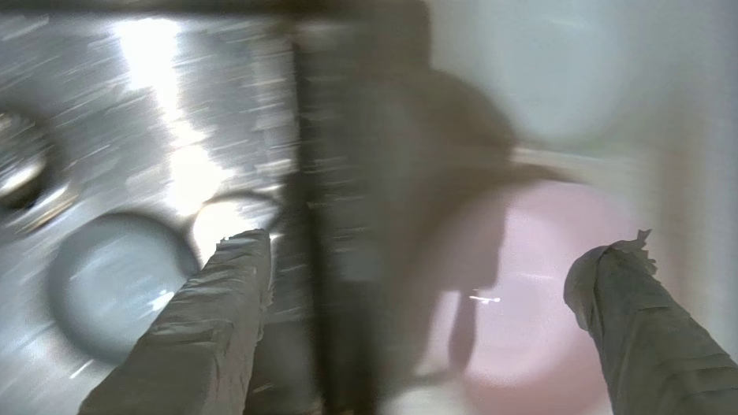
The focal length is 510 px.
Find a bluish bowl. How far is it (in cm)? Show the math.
Pixel: (110, 284)
Edge pixels: (65, 334), (157, 221)
Apparent span = √((157 - 65)² + (334 - 221)²) = 146 px
Real span ≈ 12.3 cm
Depth = focal length × real span / apparent span = 510 × 12.3 / 146 = 43.0 cm
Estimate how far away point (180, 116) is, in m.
0.42
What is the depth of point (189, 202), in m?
0.43
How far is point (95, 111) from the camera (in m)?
0.41
